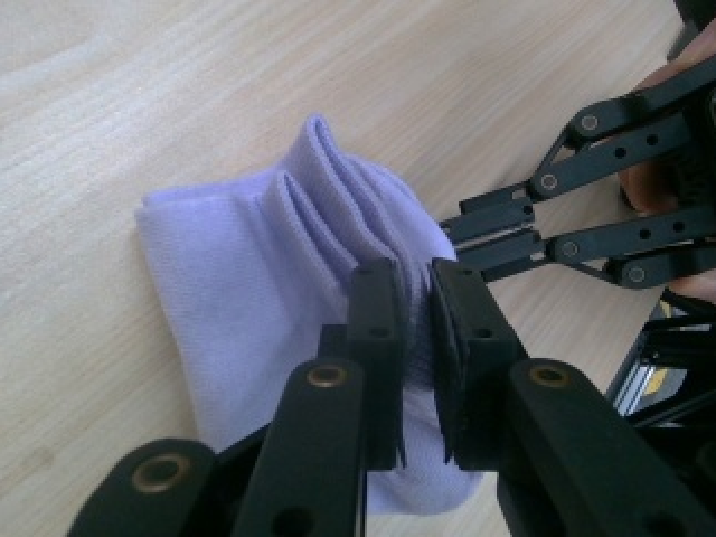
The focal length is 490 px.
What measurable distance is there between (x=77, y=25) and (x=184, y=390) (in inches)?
4.06

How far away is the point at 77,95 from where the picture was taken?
130 mm

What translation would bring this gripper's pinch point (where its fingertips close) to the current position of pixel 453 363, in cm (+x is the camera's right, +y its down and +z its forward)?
(0.5, 0.8, -3.2)

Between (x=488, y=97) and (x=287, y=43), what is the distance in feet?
0.30

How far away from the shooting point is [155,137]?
14.0 cm

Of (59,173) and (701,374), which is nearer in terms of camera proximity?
(59,173)

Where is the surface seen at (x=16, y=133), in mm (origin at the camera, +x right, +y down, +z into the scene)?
(-86, -34, 123)

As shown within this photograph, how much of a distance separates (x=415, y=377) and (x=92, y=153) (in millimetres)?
103

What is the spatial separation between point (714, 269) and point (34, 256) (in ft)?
0.65

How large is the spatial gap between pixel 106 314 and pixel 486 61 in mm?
180

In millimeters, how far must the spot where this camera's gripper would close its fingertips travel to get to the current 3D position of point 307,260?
25

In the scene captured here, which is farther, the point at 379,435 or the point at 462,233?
the point at 462,233

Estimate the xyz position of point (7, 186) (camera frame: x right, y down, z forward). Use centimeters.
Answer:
(-8.7, -2.0, 12.1)

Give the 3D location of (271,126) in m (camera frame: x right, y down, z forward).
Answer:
(-0.028, -0.046, 0.158)

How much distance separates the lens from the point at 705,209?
14.8cm

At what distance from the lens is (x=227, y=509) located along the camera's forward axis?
6.1 centimetres

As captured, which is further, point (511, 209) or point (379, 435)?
point (511, 209)

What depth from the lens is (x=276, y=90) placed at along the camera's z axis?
160 mm

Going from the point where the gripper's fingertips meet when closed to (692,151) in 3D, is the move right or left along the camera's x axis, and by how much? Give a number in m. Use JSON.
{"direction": "right", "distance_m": 0.094}

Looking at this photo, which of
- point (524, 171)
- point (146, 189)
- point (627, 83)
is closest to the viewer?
point (146, 189)

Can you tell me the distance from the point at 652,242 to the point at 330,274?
0.349 ft

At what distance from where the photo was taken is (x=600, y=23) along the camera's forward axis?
0.26 metres

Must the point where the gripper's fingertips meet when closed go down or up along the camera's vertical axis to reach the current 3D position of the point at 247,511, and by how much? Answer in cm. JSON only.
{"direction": "down", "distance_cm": 1.7}

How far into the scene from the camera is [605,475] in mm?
51

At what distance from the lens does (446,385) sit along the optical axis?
3.40 inches

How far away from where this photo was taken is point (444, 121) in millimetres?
195

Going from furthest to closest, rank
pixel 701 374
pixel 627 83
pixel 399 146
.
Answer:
pixel 701 374 → pixel 627 83 → pixel 399 146
